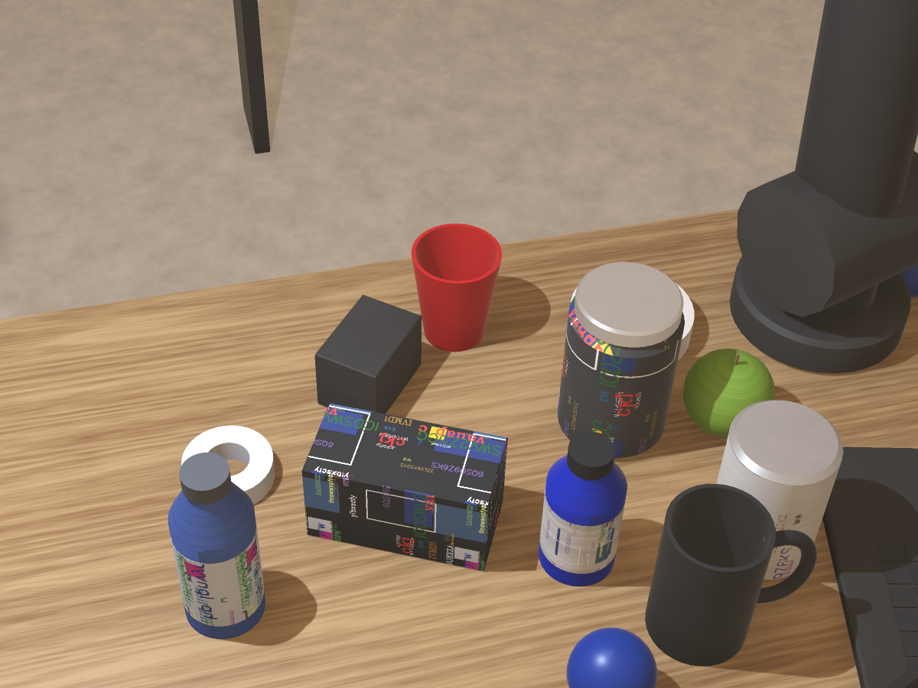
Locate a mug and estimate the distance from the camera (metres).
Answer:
[709, 597], 0.871 metres

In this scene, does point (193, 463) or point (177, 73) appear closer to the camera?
point (193, 463)

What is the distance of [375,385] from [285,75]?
210.9 cm

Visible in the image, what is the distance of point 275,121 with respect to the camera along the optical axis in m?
2.910

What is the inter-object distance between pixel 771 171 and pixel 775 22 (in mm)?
559

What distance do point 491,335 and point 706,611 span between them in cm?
33.5

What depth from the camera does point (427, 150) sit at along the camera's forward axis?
9.366 ft

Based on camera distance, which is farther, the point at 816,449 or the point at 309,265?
the point at 309,265

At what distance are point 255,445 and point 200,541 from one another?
0.562ft

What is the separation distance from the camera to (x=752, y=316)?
1120 millimetres

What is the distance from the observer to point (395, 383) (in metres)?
1.070

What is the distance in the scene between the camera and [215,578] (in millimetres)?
882

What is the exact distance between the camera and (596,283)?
3.249ft

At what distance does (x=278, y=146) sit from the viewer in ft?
9.359

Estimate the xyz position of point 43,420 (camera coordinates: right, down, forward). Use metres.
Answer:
(-0.312, 0.058, 1.061)

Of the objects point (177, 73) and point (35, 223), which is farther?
point (177, 73)

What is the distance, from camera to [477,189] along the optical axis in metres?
2.773

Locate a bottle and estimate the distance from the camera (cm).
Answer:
(582, 512), 91.2 cm

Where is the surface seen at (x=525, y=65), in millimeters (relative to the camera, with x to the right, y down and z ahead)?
(146, -607, 3079)
